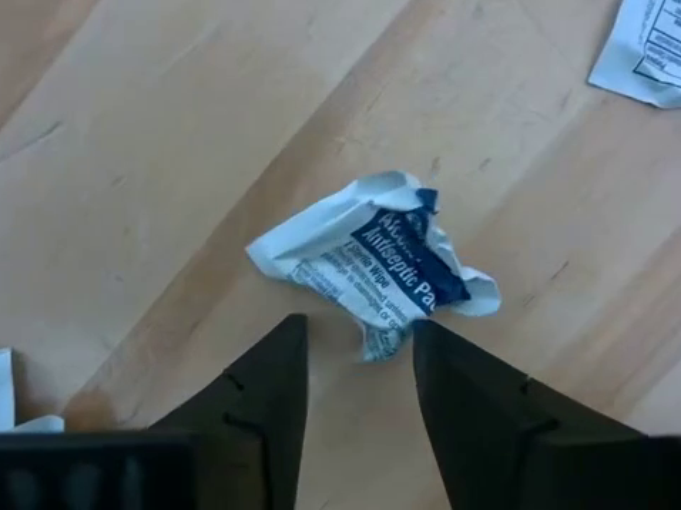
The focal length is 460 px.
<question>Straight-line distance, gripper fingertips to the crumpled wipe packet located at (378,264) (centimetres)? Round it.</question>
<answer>2</answer>
